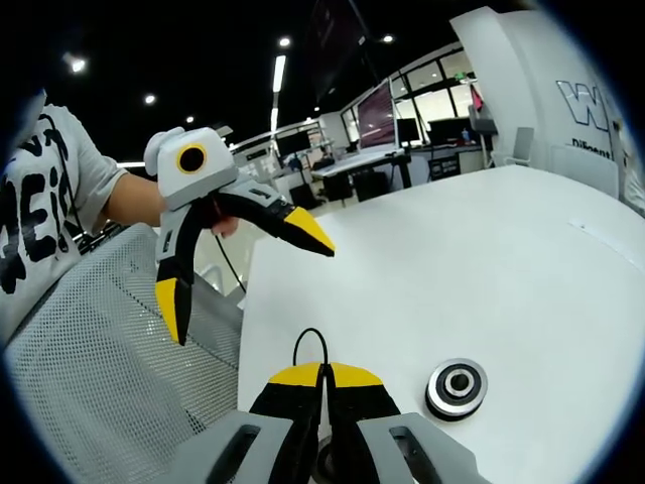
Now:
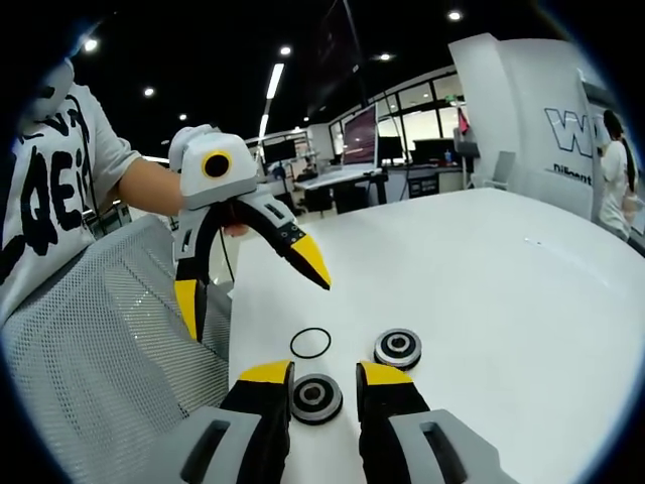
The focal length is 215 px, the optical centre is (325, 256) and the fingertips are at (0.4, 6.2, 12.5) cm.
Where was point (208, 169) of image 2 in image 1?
[183, 165]
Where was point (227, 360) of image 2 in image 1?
[237, 370]
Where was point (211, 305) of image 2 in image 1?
[216, 318]
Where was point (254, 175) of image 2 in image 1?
[232, 164]
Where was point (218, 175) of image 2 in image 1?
[194, 169]
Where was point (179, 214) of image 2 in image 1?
[161, 218]
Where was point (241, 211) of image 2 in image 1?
[226, 203]
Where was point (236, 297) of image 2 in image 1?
[247, 308]
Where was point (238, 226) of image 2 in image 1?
[226, 220]
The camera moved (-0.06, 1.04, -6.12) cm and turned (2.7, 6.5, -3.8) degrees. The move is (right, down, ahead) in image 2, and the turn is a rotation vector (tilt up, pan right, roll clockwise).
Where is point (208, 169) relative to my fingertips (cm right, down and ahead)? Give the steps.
Match in image 1: (183, 165)
Lens distortion: too large to triangulate
Depth ~ 16.0 cm
Right of the camera ~ -10.4 cm
Down from the camera ~ -7.8 cm
From the fingertips = (right, down, depth) - fingertips = (-10.4, -7.8, 16.0) - (0.4, 6.2, 12.5) = (-10.8, -14.0, 3.5) cm
Between the fingers? no
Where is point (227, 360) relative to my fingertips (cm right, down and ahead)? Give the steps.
Match in image 1: (237, 370)
Lens distortion: too large to triangulate
Depth ~ 21.2 cm
Right of the camera ~ -11.5 cm
Down from the camera ~ 12.2 cm
From the fingertips = (right, down, depth) - fingertips = (-11.5, 12.2, 21.2) - (0.4, 6.2, 12.5) = (-11.9, 6.0, 8.7) cm
Between the fingers? no
